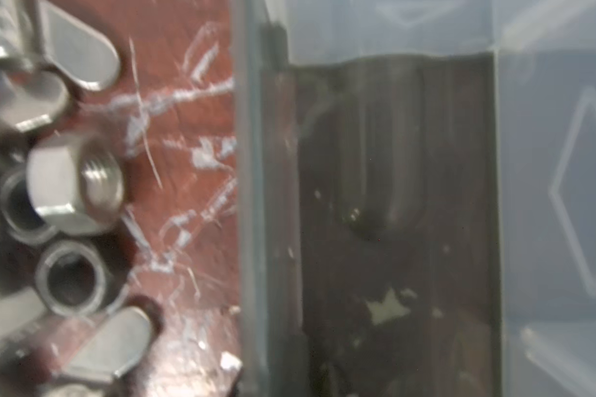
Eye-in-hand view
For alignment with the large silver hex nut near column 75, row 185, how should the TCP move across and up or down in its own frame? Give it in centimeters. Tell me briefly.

Go 5.4 cm left and 5.2 cm up.

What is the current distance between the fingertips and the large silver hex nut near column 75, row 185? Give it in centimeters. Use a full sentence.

The large silver hex nut near column 75, row 185 is 7.6 cm away.

